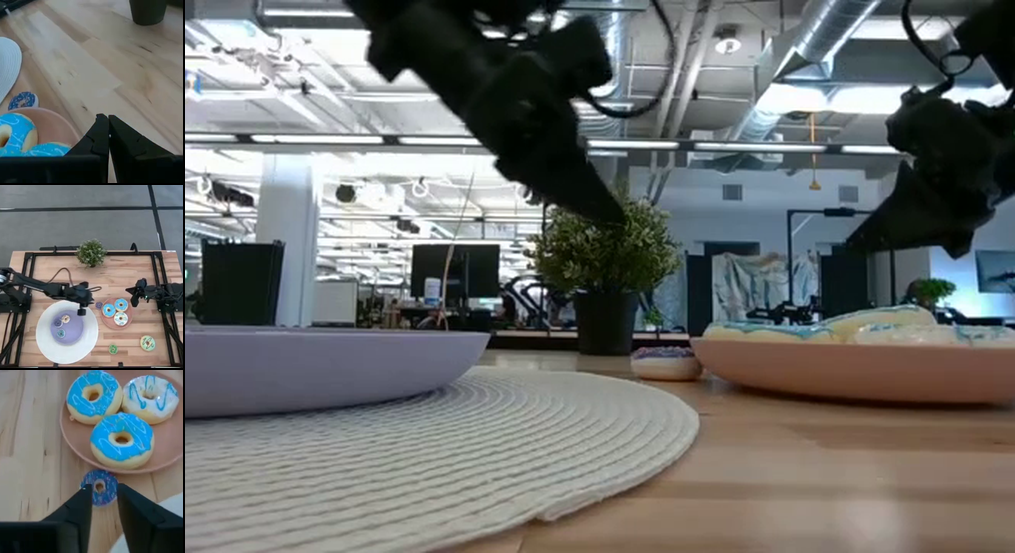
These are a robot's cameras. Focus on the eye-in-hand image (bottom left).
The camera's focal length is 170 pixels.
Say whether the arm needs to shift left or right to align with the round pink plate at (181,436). Right
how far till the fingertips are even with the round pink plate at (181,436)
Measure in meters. 0.138 meters
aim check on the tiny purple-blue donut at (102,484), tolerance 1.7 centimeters No
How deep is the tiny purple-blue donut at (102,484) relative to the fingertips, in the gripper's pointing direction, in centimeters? 8.5 centimeters
